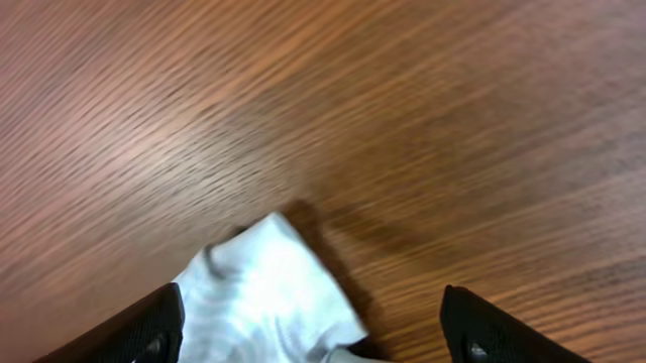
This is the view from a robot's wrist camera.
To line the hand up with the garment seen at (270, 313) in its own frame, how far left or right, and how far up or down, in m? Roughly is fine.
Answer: 0.02 meters to the left, 0.04 meters down
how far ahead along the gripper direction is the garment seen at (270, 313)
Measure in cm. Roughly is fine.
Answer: Around 3 centimeters
